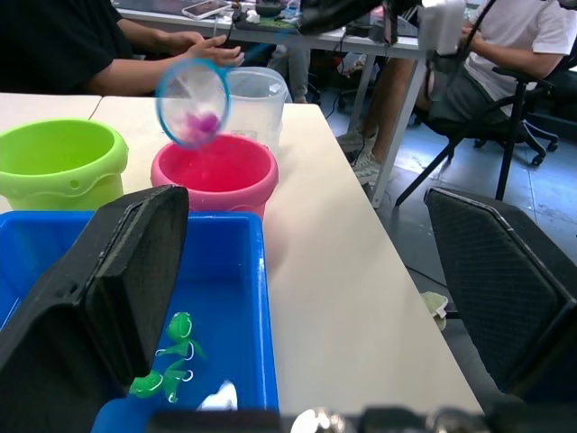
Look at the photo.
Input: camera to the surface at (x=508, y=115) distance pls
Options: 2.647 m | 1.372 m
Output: 1.372 m
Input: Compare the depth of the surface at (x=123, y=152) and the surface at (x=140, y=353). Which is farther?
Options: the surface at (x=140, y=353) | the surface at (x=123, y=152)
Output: the surface at (x=123, y=152)
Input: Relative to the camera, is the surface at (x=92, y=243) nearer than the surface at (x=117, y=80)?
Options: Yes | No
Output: Yes
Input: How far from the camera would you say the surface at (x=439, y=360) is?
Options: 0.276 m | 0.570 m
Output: 0.276 m
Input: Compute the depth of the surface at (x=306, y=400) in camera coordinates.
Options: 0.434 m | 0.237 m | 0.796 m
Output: 0.237 m
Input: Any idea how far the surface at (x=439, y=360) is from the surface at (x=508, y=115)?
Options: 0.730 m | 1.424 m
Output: 1.424 m
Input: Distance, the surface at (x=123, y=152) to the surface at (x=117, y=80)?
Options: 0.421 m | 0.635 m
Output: 0.635 m
